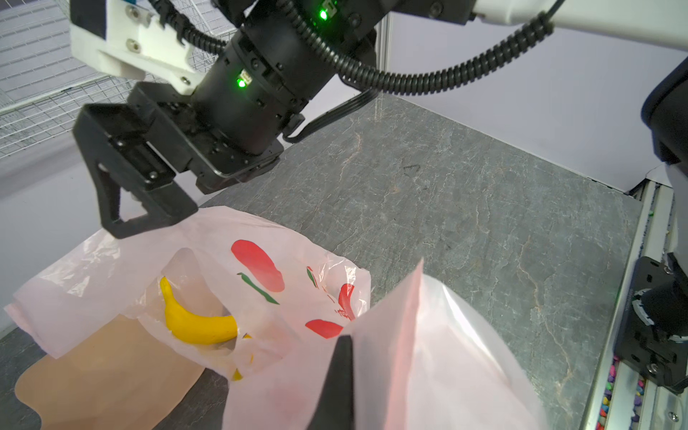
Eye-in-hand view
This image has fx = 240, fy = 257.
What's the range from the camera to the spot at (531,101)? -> 56.1 centimetres.
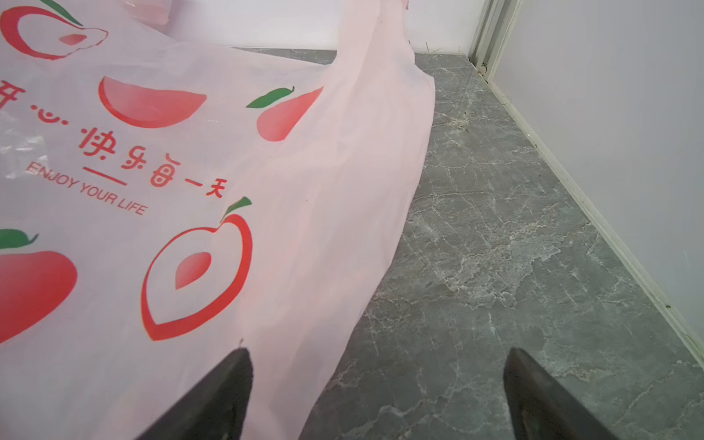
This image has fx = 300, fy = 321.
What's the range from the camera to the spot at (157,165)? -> 20.8 centimetres.
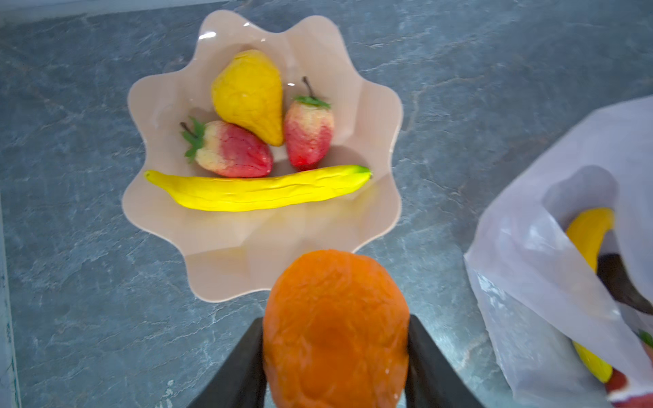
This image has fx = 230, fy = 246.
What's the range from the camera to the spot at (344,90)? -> 23.1 centimetres.
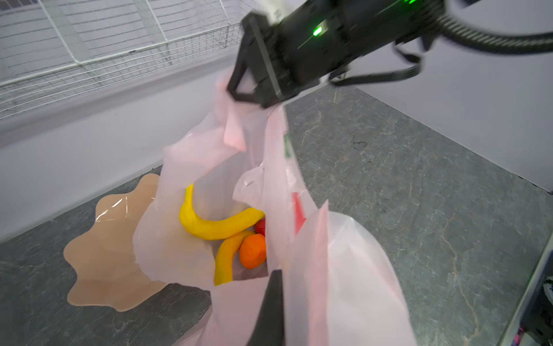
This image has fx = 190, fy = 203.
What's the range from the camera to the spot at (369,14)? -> 12.9 centimetres.
